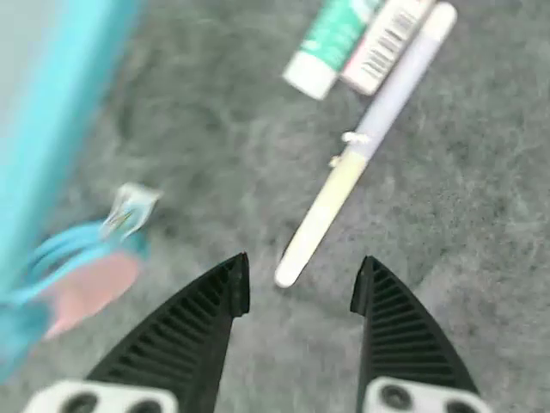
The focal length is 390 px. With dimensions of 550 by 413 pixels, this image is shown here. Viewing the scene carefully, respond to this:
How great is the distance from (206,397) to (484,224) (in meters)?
0.160

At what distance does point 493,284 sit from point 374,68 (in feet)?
0.406

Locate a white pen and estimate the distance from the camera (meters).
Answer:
[361,155], 0.182 meters

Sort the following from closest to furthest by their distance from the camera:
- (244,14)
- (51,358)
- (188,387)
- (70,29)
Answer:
(188,387) < (70,29) < (244,14) < (51,358)

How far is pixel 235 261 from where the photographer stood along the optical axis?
0.126 meters

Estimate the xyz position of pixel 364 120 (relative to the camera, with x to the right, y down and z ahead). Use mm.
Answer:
(38, -41, 181)

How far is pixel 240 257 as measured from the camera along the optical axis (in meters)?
0.127

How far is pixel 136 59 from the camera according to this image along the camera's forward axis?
0.177 meters

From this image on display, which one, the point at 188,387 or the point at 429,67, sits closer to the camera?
the point at 188,387

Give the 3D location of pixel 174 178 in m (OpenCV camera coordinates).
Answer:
(-0.053, -0.014, 0.188)

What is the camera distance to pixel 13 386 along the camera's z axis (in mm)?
212

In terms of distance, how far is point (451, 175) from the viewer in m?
0.188

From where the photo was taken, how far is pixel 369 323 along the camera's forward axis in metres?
0.098

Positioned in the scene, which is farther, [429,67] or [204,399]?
[429,67]

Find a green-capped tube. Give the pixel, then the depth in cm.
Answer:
(332,42), 17.0 cm

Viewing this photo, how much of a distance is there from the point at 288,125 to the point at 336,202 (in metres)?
0.043

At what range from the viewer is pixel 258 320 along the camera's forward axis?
0.666 ft

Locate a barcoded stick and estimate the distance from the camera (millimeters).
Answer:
(386,46), 174 millimeters

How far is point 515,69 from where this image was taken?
17.8cm

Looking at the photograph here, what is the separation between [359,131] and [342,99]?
0.055 feet
